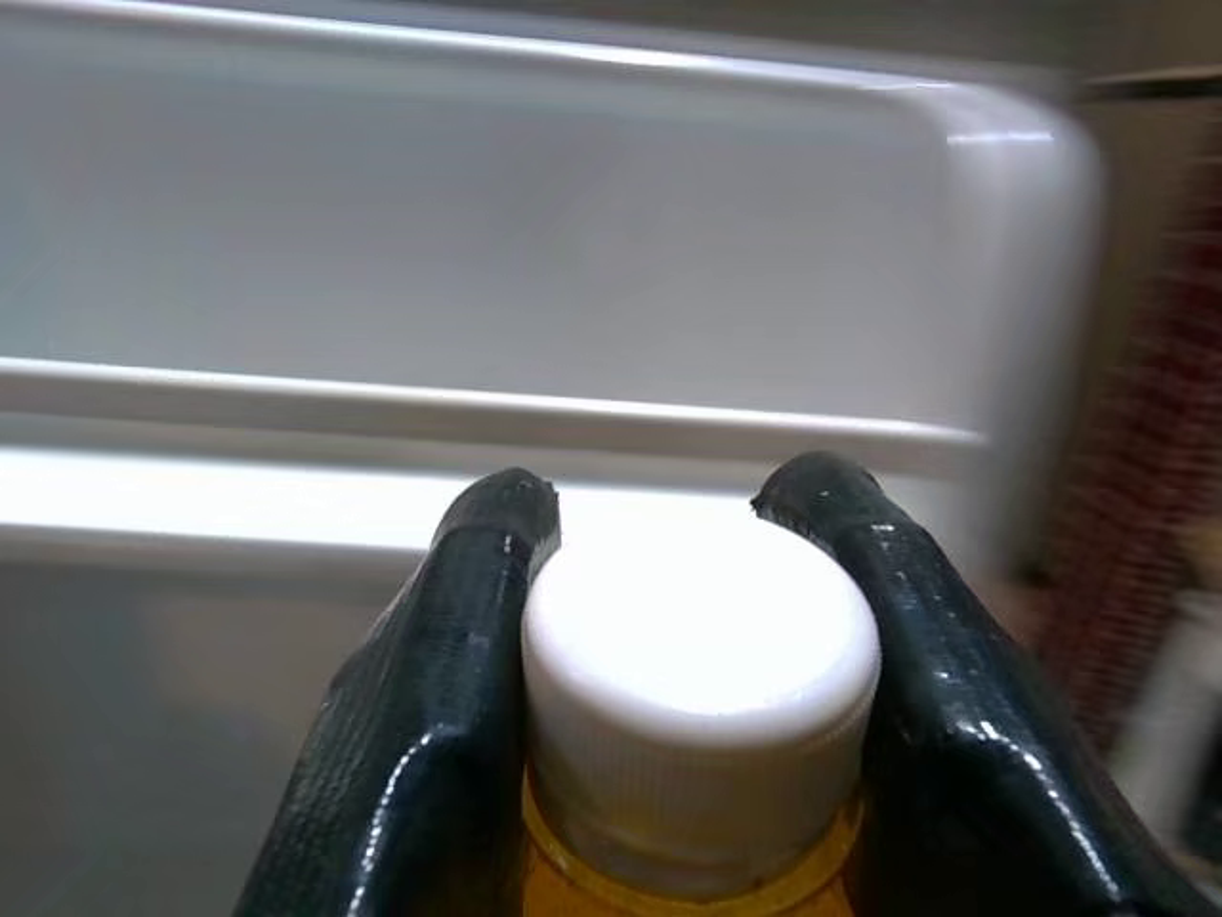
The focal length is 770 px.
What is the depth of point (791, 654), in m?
0.060
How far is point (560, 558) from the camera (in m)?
0.070
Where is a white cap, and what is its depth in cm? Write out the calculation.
Position in the image: (701, 654)
Opposite edges: (532, 717), (873, 692)
Apparent size = sqrt((873 - 532)**2 + (717 - 692)**2) = 342 px
Physical size ~ 2.7 cm
Distance = focal length * physical size / apparent size = 770 * 2.7 / 342 = 6.1 cm
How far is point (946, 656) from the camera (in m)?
0.061
